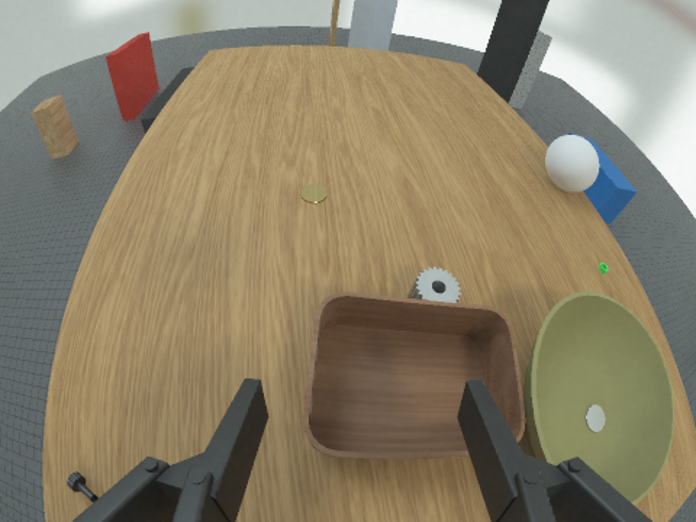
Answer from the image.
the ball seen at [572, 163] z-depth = 253 mm
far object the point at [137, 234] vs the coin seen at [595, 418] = The point at [137, 234]
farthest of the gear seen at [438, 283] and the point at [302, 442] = The gear seen at [438, 283]
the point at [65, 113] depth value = 1301 mm
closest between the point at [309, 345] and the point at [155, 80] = The point at [309, 345]
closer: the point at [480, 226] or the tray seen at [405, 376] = The tray seen at [405, 376]
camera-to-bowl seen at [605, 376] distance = 160 mm
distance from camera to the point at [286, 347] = 167 mm
